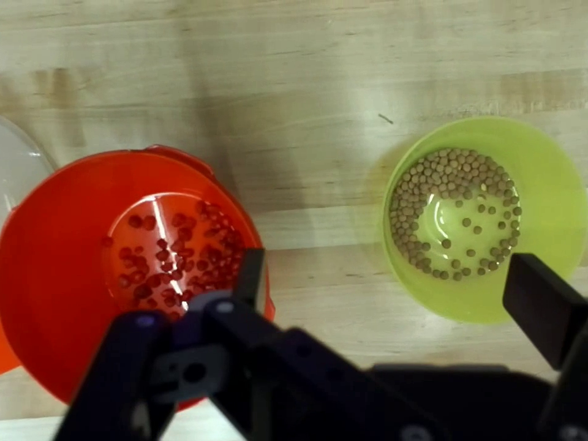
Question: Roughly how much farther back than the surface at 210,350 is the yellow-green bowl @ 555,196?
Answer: 15.7 centimeters

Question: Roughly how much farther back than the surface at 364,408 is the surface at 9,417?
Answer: 24.8 centimeters

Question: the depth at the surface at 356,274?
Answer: 30.5 centimeters

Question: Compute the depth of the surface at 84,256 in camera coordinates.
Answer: 29.2 centimeters

